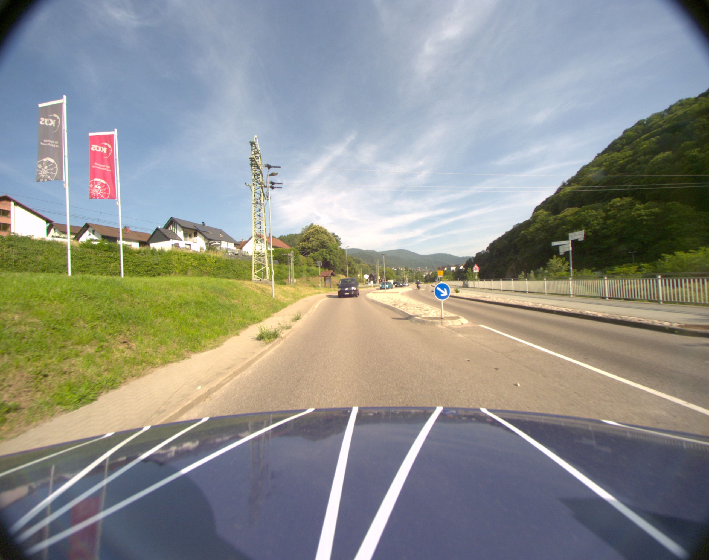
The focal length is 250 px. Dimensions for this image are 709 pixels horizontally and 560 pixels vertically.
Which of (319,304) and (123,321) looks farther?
(319,304)

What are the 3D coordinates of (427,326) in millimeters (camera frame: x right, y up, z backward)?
(2397, -1460, -8277)

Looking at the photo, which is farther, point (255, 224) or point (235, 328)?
point (255, 224)

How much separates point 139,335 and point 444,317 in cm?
877

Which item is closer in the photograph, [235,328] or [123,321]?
[123,321]

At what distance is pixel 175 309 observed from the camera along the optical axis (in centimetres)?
727

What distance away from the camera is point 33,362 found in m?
3.54

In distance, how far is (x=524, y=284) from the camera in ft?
65.0

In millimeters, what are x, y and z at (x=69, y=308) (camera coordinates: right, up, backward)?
(-5578, -498, -4852)

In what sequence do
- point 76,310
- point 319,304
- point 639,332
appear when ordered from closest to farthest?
point 76,310
point 639,332
point 319,304

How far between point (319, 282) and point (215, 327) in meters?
56.2

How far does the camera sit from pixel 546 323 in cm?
815

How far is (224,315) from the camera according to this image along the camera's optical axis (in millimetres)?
8583

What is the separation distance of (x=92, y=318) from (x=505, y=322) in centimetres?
1116

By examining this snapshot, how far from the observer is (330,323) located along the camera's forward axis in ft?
33.6

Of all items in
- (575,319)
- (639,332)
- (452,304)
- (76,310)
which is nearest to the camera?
(76,310)

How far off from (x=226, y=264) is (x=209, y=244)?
60.4ft

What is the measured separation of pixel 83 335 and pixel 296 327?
17.3ft

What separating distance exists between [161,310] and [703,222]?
136 metres

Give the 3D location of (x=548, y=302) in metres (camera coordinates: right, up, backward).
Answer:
(10.26, -1.03, -13.27)

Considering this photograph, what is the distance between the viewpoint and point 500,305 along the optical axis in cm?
1401

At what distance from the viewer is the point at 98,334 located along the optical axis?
464 cm

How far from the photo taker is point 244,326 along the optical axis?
27.7 feet
